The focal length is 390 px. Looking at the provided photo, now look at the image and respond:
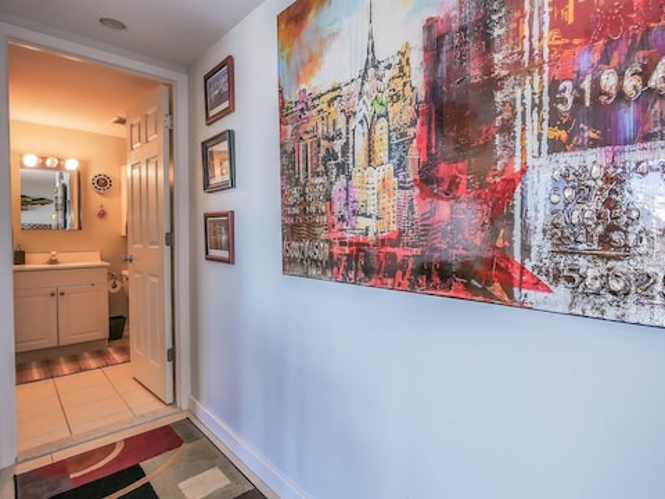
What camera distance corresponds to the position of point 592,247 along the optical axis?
747 millimetres

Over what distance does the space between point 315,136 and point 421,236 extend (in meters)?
0.66

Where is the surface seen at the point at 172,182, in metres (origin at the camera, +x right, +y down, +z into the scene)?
(-1.05, -0.45, 2.71)

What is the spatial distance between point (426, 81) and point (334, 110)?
0.43 metres

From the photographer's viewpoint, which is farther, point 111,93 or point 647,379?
point 111,93

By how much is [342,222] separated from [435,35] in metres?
0.65

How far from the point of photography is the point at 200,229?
254 centimetres

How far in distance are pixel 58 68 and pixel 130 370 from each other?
233cm

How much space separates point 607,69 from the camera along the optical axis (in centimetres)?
72

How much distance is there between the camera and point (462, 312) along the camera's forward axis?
1020 mm

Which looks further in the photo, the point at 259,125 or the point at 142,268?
the point at 142,268

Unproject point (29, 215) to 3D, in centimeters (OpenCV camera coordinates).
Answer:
(-305, -34, 429)

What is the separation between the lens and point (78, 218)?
450 centimetres

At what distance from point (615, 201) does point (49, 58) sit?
324 centimetres

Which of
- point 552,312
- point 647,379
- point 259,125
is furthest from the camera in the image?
point 259,125

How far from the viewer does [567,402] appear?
0.82 meters

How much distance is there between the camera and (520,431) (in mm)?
906

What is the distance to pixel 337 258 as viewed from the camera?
142 cm

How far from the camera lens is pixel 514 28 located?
0.87m

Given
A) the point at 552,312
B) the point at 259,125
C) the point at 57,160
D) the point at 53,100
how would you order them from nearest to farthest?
the point at 552,312 → the point at 259,125 → the point at 53,100 → the point at 57,160

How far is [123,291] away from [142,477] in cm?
320

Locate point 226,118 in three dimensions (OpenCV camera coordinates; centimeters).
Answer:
(-57, -71, 219)

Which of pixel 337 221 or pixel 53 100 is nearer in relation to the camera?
pixel 337 221
